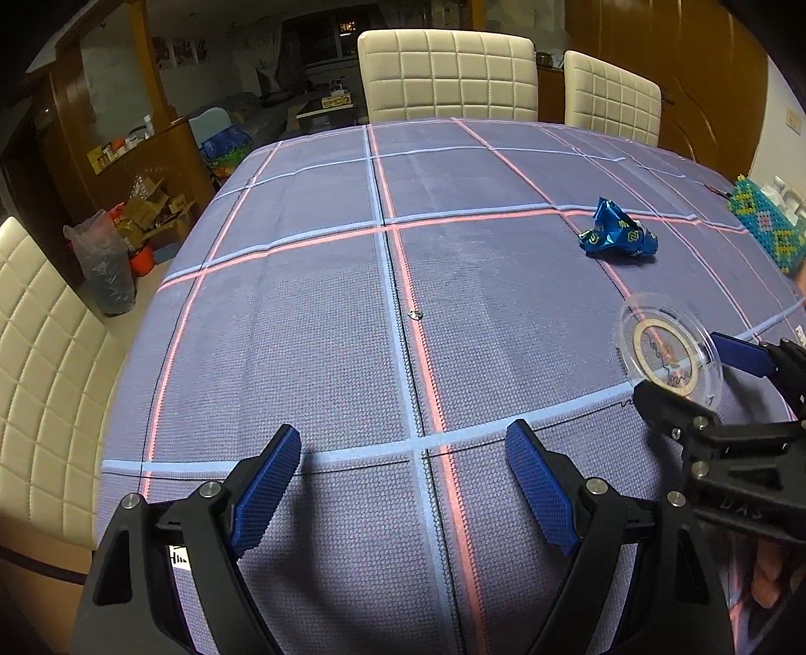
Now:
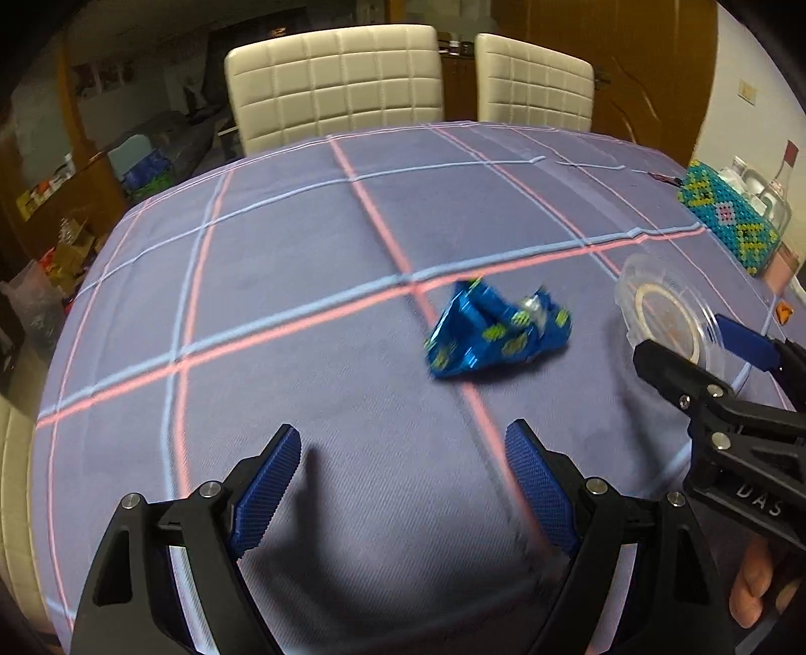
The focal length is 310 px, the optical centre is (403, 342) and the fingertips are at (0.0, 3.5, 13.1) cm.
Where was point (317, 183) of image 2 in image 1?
[462, 145]
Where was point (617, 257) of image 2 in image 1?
[680, 229]
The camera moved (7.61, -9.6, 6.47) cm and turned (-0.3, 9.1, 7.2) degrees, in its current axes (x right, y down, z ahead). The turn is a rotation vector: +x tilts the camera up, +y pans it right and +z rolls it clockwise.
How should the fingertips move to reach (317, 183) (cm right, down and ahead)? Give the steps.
In image 1: (462, 145)
Lens distortion: too large to triangulate
Estimated depth ≈ 27.3 cm
Right of the camera ≈ -8.7 cm
Down from the camera ≈ -16.0 cm
Offset = (right, down, depth) - fingertips = (-8.7, -16.0, 27.3) - (0.0, 3.5, 13.1) = (-8.7, -19.5, 14.2) cm
Is that point where the fingertips would close? no
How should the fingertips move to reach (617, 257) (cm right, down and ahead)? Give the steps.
In image 1: (680, 229)
Lens distortion: too large to triangulate
Estimated depth ≈ 20.5 cm
Right of the camera ≈ 17.7 cm
Down from the camera ≈ -7.0 cm
Offset = (right, down, depth) - fingertips = (17.7, -7.0, 20.5) - (0.0, 3.5, 13.1) = (17.7, -10.5, 7.4) cm
Is that point where the fingertips would close? no
